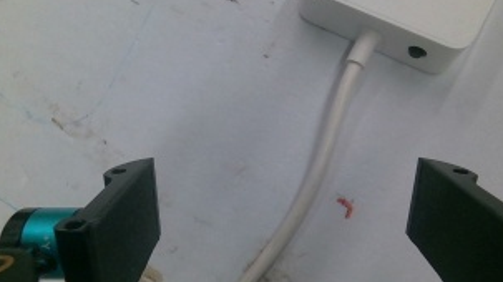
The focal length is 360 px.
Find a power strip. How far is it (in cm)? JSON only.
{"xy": [427, 14], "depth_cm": 16.2}
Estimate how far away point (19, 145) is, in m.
0.216
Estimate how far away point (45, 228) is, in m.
0.080
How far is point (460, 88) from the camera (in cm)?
18.5
